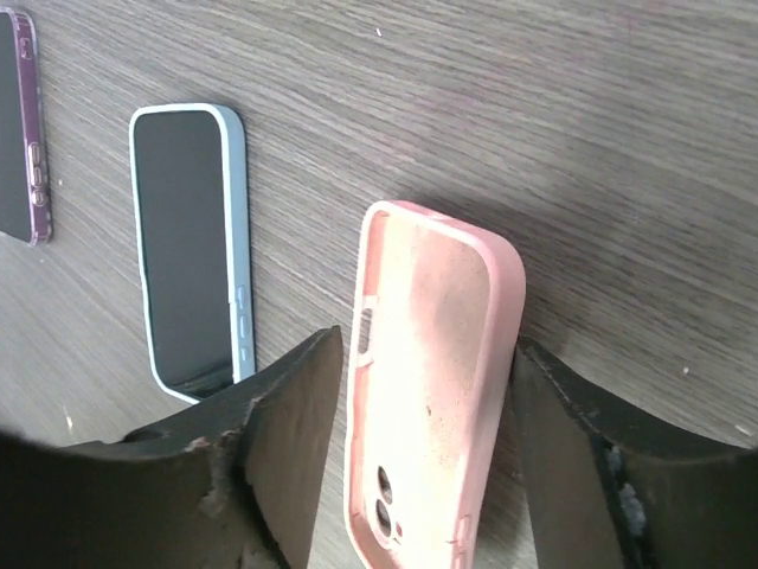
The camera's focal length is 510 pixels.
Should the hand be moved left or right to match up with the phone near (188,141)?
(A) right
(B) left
(B)
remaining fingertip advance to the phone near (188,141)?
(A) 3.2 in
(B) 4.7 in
(B)
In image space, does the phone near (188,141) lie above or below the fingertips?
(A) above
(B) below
(A)
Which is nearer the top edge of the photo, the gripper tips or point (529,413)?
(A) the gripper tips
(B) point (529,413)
(A)
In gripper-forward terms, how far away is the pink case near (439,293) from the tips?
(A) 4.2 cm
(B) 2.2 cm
(B)
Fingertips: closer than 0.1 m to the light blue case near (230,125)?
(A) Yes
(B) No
(B)
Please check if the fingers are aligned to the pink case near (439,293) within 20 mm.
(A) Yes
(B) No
(A)
